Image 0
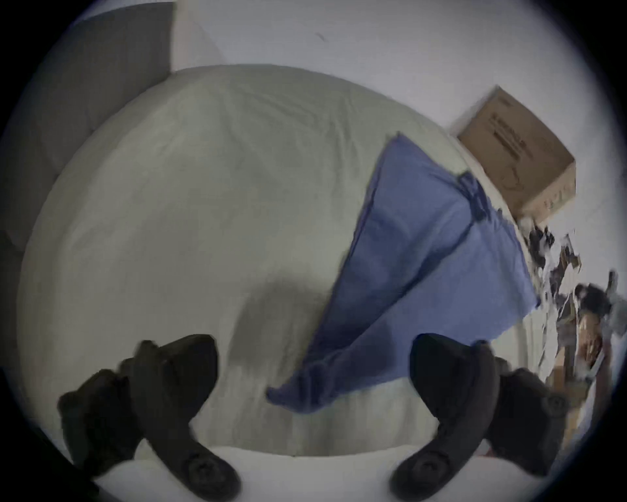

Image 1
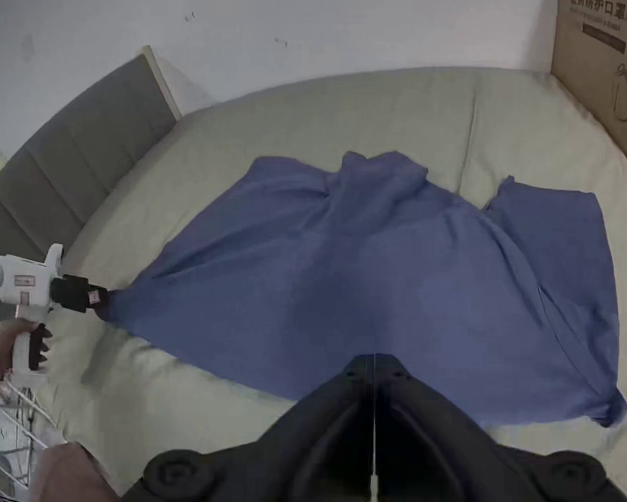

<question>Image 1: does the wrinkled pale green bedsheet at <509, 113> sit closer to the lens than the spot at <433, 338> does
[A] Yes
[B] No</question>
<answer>B</answer>
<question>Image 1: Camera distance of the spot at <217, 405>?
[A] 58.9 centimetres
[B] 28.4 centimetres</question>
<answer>B</answer>
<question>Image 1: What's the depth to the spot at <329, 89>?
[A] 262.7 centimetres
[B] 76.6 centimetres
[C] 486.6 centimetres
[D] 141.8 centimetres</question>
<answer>B</answer>
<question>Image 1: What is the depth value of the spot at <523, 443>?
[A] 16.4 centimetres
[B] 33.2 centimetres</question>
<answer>A</answer>
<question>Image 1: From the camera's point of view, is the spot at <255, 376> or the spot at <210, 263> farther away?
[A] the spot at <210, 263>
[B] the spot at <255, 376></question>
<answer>A</answer>
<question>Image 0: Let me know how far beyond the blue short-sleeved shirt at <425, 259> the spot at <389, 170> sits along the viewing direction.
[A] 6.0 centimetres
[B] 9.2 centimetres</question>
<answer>A</answer>
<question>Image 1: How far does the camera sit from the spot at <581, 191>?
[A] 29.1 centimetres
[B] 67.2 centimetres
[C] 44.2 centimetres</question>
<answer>A</answer>
